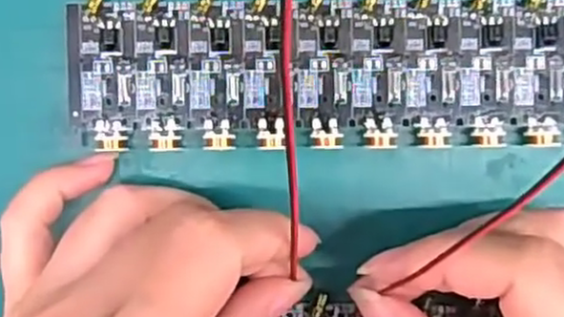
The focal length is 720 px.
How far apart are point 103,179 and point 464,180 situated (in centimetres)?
10.8

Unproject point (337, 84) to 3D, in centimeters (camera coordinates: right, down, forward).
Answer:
(1.6, -2.2, 21.1)

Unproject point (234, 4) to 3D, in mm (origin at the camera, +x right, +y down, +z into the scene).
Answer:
(-14, -45, 208)

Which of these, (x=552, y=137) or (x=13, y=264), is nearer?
(x=13, y=264)

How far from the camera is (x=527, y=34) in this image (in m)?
0.213

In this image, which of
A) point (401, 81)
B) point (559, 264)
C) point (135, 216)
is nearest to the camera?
point (559, 264)

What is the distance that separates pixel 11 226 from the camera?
191 mm

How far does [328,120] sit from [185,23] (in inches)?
1.99

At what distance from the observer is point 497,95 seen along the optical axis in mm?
214

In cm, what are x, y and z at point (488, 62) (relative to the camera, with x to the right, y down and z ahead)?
(6.0, -2.8, 21.3)

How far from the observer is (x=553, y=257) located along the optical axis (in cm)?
17.0

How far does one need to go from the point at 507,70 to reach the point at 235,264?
0.339ft

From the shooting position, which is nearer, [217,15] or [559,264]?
[559,264]

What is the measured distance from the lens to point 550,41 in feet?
0.700

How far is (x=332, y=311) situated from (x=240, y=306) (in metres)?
0.037

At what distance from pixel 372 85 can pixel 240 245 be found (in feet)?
0.234

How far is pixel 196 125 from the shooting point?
210 mm

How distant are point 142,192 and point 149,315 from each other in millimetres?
45

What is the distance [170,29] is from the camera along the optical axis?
0.207 metres

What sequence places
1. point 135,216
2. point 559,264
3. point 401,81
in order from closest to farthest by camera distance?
point 559,264
point 135,216
point 401,81

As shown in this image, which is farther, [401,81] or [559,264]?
[401,81]

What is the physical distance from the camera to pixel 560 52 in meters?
0.214

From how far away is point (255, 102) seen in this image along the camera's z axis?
0.211 metres
